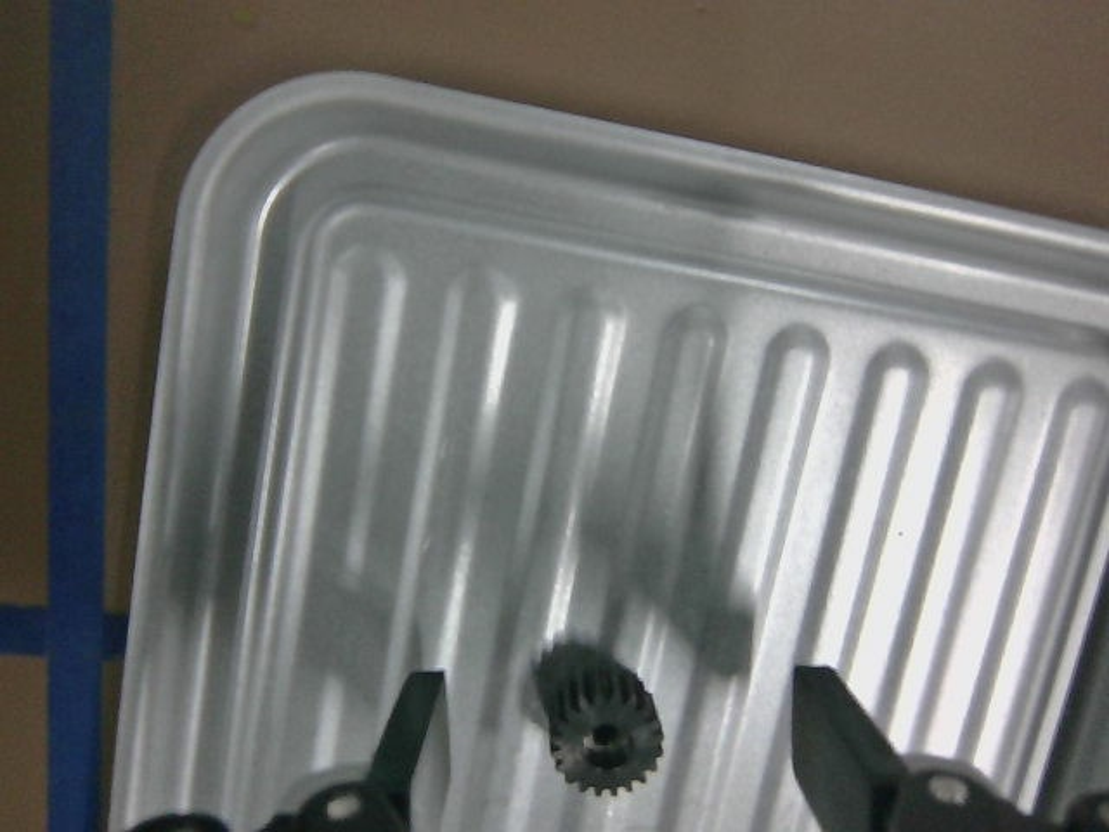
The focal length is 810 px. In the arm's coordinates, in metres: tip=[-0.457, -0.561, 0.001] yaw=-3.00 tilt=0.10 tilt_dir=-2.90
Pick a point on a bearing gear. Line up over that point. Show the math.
Bearing gear: pixel (598, 737)
Where the gripper would land: (617, 706)
Error right in the image ≈ -0.004 m
Error up in the image ≈ -0.001 m
Image right, in the arm's axes = (cos(yaw), sin(yaw)) = (cos(-3.00), sin(-3.00)) = (-0.990, -0.141)
Image up, in the arm's axes = (-sin(yaw), cos(yaw)) = (0.141, -0.990)
Move = error right · image right + error up · image up = -0.004 · (-0.990, -0.141) + (-0.001) · (0.141, -0.990) = (0.004, 0.002) m
Goal = tip + move = (-0.457, -0.561) + (0.004, 0.002) = (-0.453, -0.559) m
Distance to move = √(0.004² + 0.002²) = 0.004 m
Lined up before moving (within 0.02 m)? 0.004 < 0.02, so yes
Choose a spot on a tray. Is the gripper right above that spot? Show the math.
Tray: pixel (243, 191)
Where the gripper would land: (617, 706)
Error right in the image ≈ -0.064 m
Error up in the image ≈ 0.099 m
Image right, in the arm's axes = (cos(yaw), sin(yaw)) = (cos(-3.00), sin(-3.00)) = (-0.990, -0.141)
Image up, in the arm's axes = (-sin(yaw), cos(yaw)) = (0.141, -0.990)
Move = error right · image right + error up · image up = -0.064 · (-0.990, -0.141) + 0.099 · (0.141, -0.990) = (0.077, -0.089) m
Goal = tip + move = (-0.457, -0.561) + (0.077, -0.089) = (-0.380, -0.650) m
Distance to move = √(0.077² + (-0.089)²) = 0.118 m
Lined up (within 0.02 m)? 0.118 ≥ 0.02, so no
